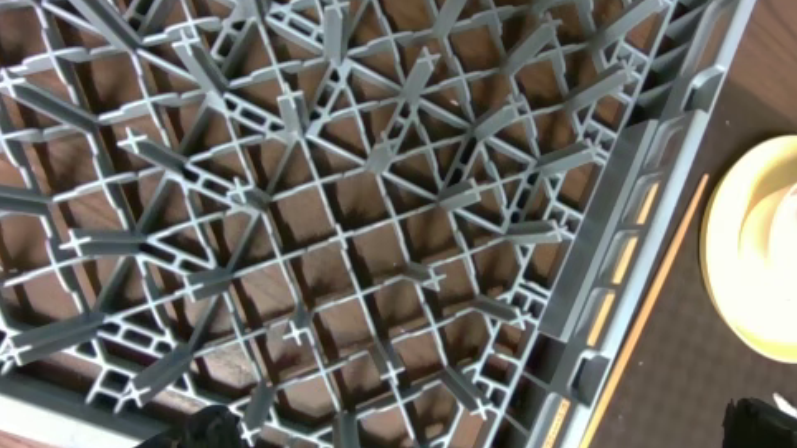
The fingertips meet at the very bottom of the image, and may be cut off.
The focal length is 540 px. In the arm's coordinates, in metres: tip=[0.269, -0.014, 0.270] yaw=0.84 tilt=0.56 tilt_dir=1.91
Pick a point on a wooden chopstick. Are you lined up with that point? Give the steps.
Wooden chopstick: pixel (695, 200)
Spot straight below the gripper: (355, 302)
Offset right in the picture ≈ 0.264 m
Offset up in the picture ≈ 0.076 m
Picture right, in the arm's axes = (cos(yaw), sin(yaw)) = (cos(0.84), sin(0.84)) = (0.667, 0.745)
Picture up, in the arm's axes = (-sin(yaw), cos(yaw)) = (-0.745, 0.667)
Move = offset right · picture right + offset up · picture up = 0.264 · (0.667, 0.745) + 0.076 · (-0.745, 0.667) = (0.119, 0.247) m
Goal = tip + move = (0.269, -0.014) + (0.119, 0.247) = (0.388, 0.233) m
Distance to move = √(0.119² + 0.247²) = 0.274 m
Lined up (within 0.02 m)? 0.274 ≥ 0.02, so no
